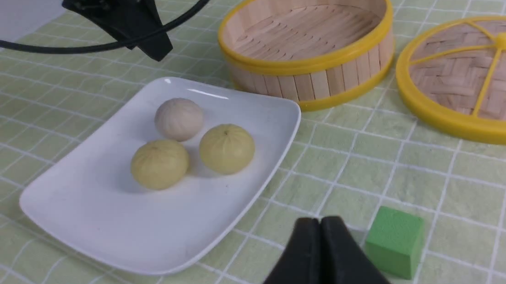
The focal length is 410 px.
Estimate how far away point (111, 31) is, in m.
0.373
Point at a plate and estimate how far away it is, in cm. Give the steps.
Location: (145, 230)
Edges: (79, 251), (263, 95)
Apparent size = √((263 - 79)² + (251 - 95)²) = 241 px
Real size ≈ 24.7 cm
Distance from the camera = focal length × real size / apparent size = 410 × 24.7 / 241 = 42.0 cm
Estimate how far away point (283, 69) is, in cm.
46.4
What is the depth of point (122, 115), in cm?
51.3
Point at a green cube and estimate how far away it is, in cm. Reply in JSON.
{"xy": [394, 246], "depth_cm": 30.6}
